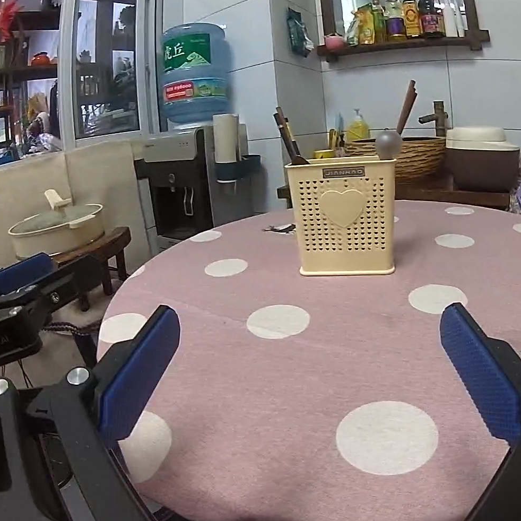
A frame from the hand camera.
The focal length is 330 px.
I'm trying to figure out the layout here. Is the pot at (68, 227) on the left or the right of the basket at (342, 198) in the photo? Left
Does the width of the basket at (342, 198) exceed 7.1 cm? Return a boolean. True
